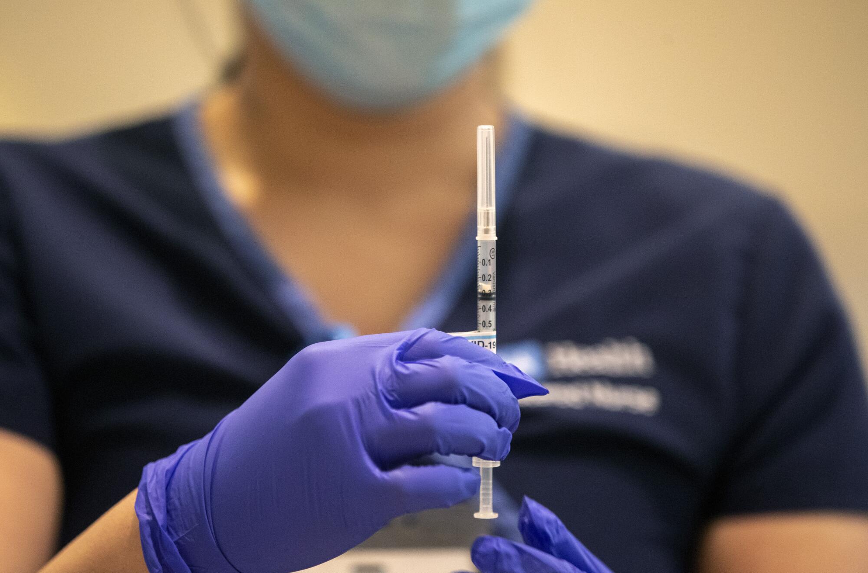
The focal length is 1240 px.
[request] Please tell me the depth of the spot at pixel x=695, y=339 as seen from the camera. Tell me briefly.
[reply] Close to 61.4 centimetres.
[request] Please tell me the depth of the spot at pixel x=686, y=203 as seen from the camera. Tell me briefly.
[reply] Close to 66.6 centimetres.
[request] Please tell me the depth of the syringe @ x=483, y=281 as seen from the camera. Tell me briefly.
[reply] Close to 46.7 centimetres.
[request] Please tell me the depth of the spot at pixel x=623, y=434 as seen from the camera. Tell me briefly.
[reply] Close to 58.6 centimetres.
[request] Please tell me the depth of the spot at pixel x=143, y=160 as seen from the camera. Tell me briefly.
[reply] Close to 65.2 centimetres.
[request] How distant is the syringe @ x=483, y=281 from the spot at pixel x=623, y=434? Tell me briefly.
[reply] Looks like 15.6 centimetres.
